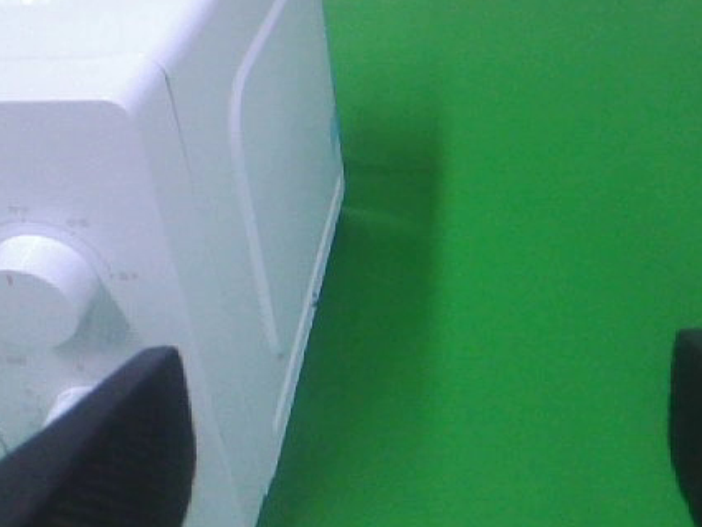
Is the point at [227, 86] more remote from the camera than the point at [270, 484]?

No.

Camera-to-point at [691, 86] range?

26.0 inches.

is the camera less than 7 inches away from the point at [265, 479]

No.

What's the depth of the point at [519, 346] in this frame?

18.6 inches.

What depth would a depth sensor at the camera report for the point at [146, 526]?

4.5 inches.

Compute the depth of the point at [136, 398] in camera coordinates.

4.1 inches.

